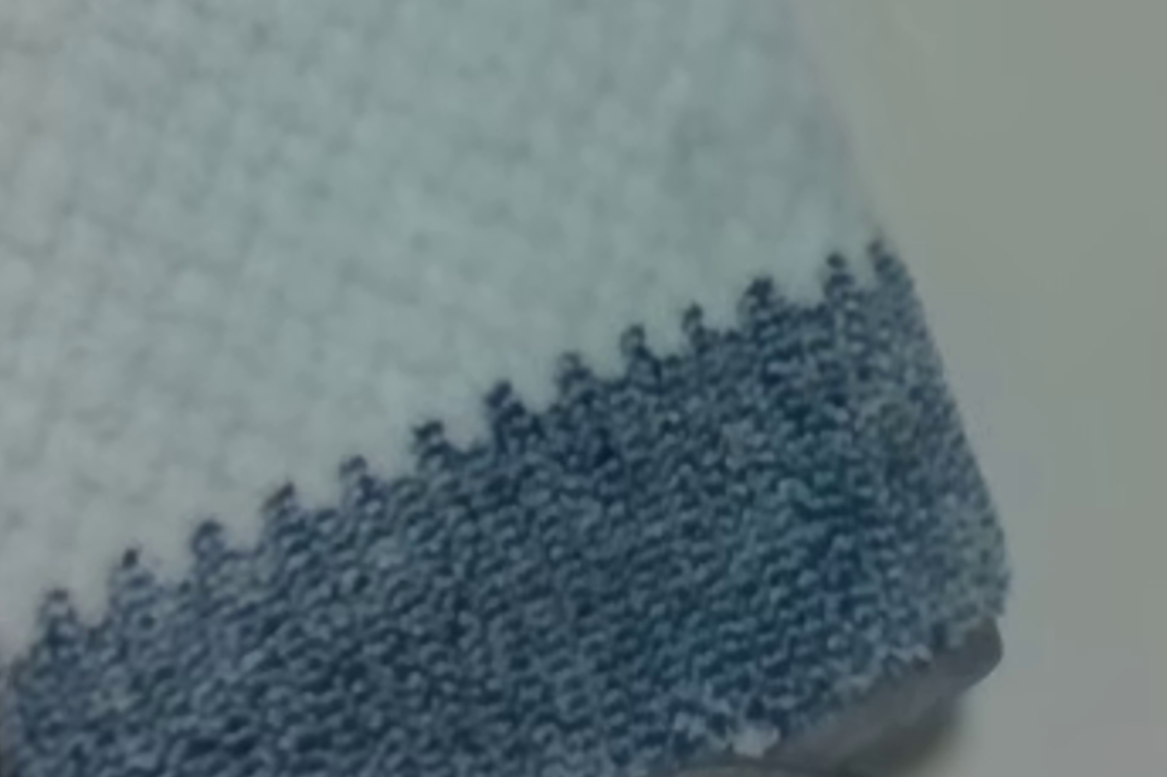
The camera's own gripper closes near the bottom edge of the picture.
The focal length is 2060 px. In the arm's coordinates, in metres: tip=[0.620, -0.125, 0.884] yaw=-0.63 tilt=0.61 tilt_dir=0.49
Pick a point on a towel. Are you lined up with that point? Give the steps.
Towel: pixel (259, 249)
Where the gripper would land if lowered straight down: (417, 657)
Offset right in the picture ≈ -0.018 m
Offset up in the picture ≈ 0.044 m
Picture right, in the arm's axes = (cos(yaw), sin(yaw)) = (cos(-0.63), sin(-0.63)) = (0.808, -0.589)
Picture up, in the arm's axes = (-sin(yaw), cos(yaw)) = (0.589, 0.808)
Move = offset right * picture right + offset up * picture up = -0.018 * (0.808, -0.589) + 0.044 * (0.589, 0.808) = (0.011, 0.046) m
New position = tip + move = (0.620, -0.125) + (0.011, 0.046) = (0.631, -0.079) m
Length of the move = sqrt(0.011^2 + 0.046^2) = 0.047 m
Lined up (within 0.02 m)? 0.047 >= 0.02, so no
